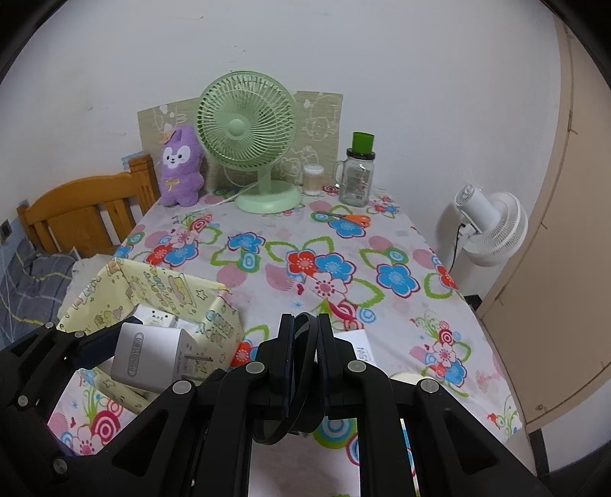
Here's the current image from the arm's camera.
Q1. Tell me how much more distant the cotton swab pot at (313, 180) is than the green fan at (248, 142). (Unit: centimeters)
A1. 20.5 centimetres.

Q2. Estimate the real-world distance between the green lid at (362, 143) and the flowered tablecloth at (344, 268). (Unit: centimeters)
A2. 30.5 centimetres.

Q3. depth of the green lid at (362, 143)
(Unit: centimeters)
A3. 48.5 centimetres.

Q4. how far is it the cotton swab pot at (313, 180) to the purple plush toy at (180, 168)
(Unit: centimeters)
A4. 35.5 centimetres.

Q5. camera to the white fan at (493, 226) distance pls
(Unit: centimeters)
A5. 57.1 centimetres.

